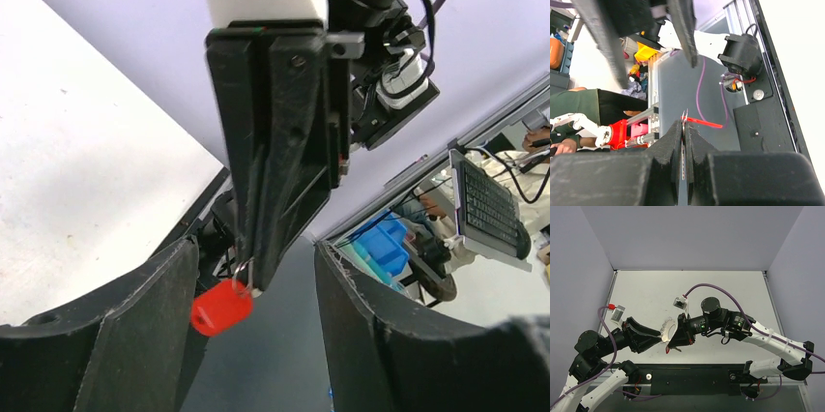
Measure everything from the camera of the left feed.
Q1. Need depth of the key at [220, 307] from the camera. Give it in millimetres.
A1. Its depth is about 197 mm.

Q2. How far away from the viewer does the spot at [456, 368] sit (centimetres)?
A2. 4.4 cm, roughly.

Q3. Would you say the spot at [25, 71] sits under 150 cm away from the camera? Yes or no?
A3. Yes

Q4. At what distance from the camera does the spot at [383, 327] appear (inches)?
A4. Depth: 2.7 in.

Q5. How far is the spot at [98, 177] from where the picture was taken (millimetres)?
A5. The spot at [98, 177] sits about 627 mm away.

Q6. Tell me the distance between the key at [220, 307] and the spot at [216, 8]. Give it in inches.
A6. Close to 5.9 in.

